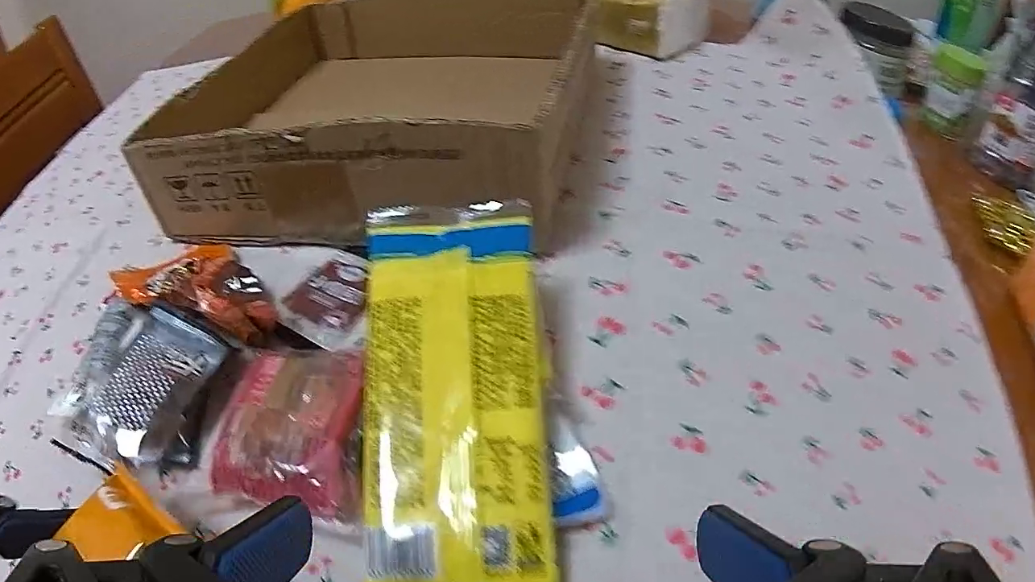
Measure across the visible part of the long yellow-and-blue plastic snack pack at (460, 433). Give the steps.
Real span ≈ 6.3 cm
Edge pixels: (365, 437), (543, 431)
Span in the image = √((543 - 365)² + (437 - 431)²) = 178 px
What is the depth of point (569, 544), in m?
0.21
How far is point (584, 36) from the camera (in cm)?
35.1
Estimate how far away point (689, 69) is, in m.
0.45
